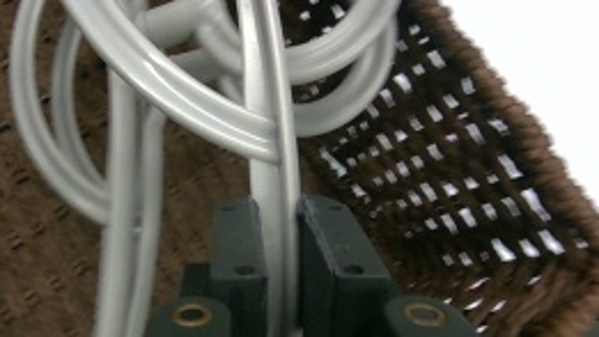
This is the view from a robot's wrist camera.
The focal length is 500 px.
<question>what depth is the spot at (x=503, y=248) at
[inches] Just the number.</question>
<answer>8.5</answer>
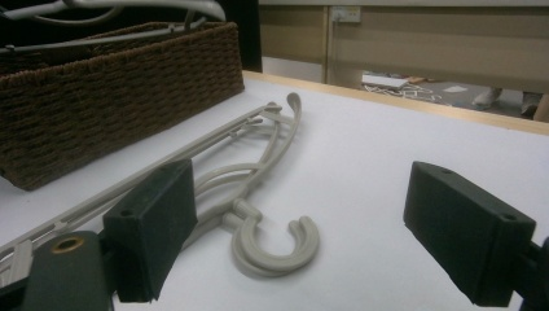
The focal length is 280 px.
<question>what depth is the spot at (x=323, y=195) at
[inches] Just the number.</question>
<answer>11.3</answer>
